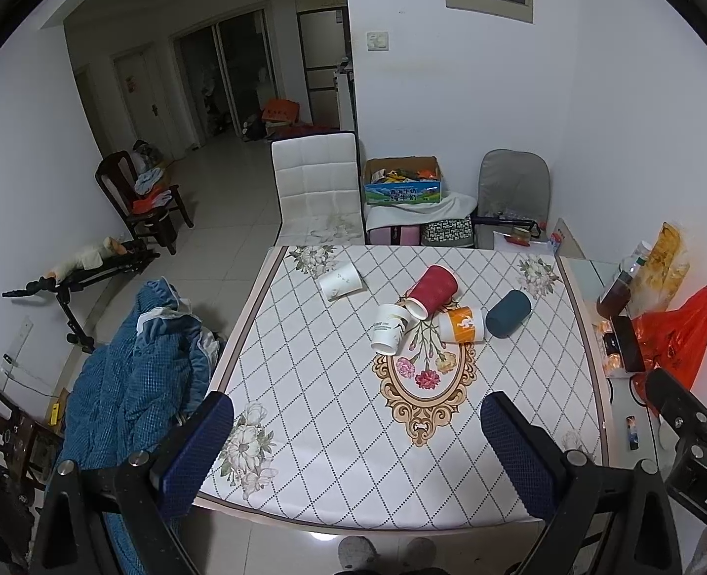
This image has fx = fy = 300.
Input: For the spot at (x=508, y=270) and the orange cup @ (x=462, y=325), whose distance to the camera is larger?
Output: The spot at (x=508, y=270)
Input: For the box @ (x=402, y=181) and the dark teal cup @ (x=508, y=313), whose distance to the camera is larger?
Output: The box
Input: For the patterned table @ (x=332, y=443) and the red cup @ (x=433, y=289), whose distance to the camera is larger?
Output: The red cup
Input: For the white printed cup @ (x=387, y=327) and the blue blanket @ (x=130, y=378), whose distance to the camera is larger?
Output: The blue blanket
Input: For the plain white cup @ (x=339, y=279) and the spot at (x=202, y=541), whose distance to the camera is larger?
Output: The spot at (x=202, y=541)
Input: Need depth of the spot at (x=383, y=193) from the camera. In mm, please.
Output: 1294mm
